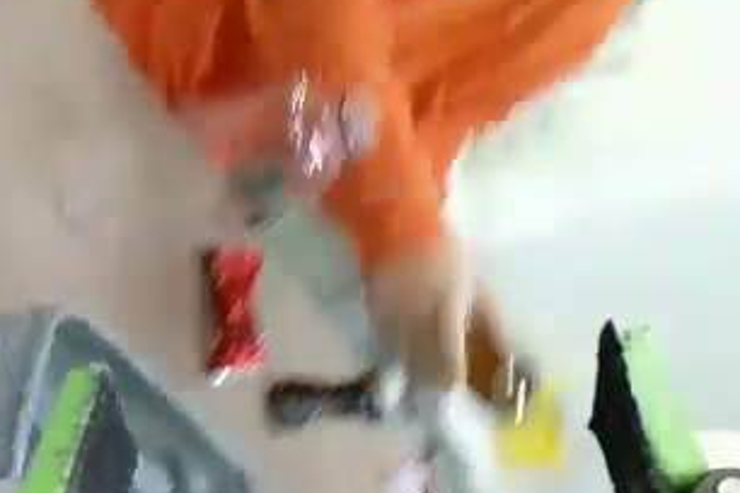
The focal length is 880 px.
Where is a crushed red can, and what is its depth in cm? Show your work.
Position in the image: (233, 267)
Opposite edges: (233, 245), (236, 375)
Span in pixels = √((236 − 233)² + (375 − 245)²) = 130 px
Real span ≈ 12.0 cm
Depth = focal length × real span ÷ span in pixels = 880 × 12.0 ÷ 130 = 81.2 cm
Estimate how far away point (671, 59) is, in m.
2.323
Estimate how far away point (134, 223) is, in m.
0.704
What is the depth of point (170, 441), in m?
0.589
